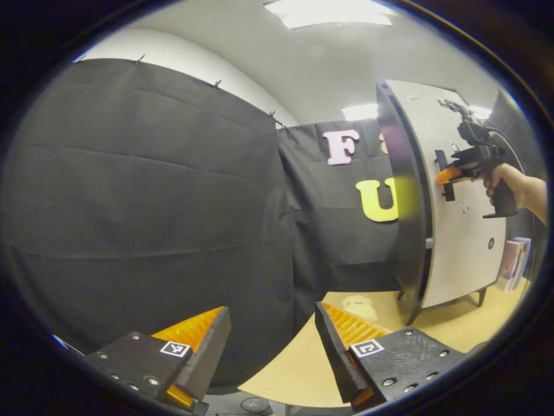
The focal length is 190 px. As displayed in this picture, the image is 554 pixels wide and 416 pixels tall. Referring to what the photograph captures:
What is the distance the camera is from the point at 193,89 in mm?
801

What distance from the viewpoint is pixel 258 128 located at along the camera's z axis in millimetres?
1308

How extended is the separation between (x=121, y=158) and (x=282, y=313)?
1319 mm

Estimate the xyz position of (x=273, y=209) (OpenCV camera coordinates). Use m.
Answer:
(-0.021, 0.011, 1.249)

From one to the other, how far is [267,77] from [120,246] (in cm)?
318.7

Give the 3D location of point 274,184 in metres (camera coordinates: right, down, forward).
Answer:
(-0.018, -0.193, 1.329)

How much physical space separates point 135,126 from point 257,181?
812 millimetres

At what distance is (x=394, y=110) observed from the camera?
0.476m

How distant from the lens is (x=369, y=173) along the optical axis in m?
1.268

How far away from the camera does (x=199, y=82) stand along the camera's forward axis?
2.775 feet

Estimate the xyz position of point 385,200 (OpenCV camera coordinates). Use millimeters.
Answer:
(784, -60, 1171)

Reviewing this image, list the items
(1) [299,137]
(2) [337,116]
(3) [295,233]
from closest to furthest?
1. (3) [295,233]
2. (1) [299,137]
3. (2) [337,116]

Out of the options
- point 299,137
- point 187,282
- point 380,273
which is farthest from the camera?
point 299,137

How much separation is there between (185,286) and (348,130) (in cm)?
173.0

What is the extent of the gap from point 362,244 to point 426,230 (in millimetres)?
754

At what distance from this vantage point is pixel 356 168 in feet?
4.312

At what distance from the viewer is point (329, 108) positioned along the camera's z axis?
10.170 feet

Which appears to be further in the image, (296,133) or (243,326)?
(296,133)

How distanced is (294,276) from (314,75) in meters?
3.186

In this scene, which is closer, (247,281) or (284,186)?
(247,281)

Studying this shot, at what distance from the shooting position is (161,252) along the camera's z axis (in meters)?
0.575

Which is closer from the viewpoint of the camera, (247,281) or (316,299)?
(247,281)

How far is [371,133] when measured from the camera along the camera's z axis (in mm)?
1335
